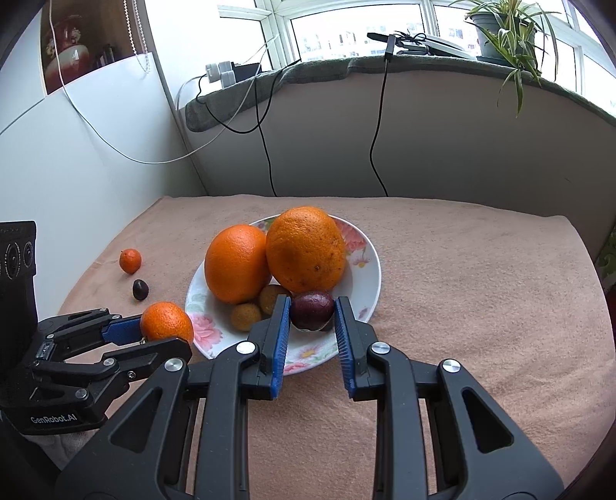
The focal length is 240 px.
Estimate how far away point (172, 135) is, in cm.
51.1
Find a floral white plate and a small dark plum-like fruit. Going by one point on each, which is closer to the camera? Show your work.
Floral white plate: at (311, 349), depth: about 15.4 cm
Small dark plum-like fruit: at (311, 311), depth: about 11.1 cm
Depths: 11.1 < 15.4
Closer: small dark plum-like fruit
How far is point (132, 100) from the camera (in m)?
0.367
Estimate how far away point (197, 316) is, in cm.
19.1
